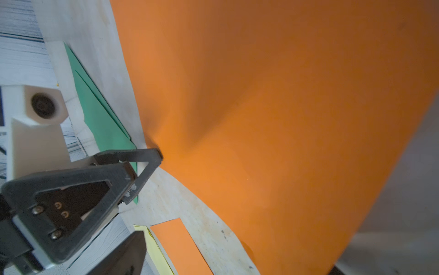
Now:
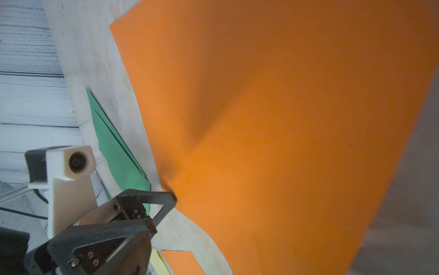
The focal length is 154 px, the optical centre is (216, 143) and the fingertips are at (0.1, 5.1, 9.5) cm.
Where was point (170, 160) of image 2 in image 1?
[156, 111]
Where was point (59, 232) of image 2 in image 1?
[20, 176]
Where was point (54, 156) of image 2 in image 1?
[12, 92]
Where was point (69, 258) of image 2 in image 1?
[29, 203]
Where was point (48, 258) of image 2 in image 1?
[4, 206]
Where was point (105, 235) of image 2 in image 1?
[74, 178]
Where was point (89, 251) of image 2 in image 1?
[56, 201]
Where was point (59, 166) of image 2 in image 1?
[18, 104]
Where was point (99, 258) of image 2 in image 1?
[69, 211]
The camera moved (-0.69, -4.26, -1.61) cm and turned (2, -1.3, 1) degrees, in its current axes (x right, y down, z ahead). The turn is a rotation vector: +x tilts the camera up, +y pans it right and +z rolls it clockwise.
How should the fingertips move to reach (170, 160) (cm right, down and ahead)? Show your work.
Match in image 1: (156, 111)
Lens distortion: small
Corrected for the turn = (156, 111) rotated by (-2, 1.3, -1) degrees = (160, 118)
Shift in y = 118 - 160 = -42 px
Pixels from centre = 118 - 143 = -25 px
Depth = (focal length * move down - pixels from centre * move ahead) / shift = (154 * (-4.26) - (-25) * (-1.61)) / (-42) = (-656.04 - 40.25) / (-42) = -696.29 / (-42) = 16.6 cm
Right of the camera ≈ -5.1 cm
Down from the camera ≈ 1.7 cm
From the fingertips = (right, down, depth) - fingertips = (-5.1, 1.7, 16.6) - (0.1, 5.1, 9.5) = (-5.2, -3.4, 7.1) cm
Between the fingers? no
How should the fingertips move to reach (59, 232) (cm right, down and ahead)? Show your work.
Match in image 1: (20, 176)
Lens distortion: small, but non-square pixels can throw off triangulation
Depth ≈ 13.4 cm
Right of the camera ≈ -13.8 cm
Down from the camera ≈ 7.2 cm
From the fingertips = (right, down, depth) - fingertips = (-13.8, 7.2, 13.4) - (0.1, 5.1, 9.5) = (-13.9, 2.1, 3.9) cm
Between the fingers? no
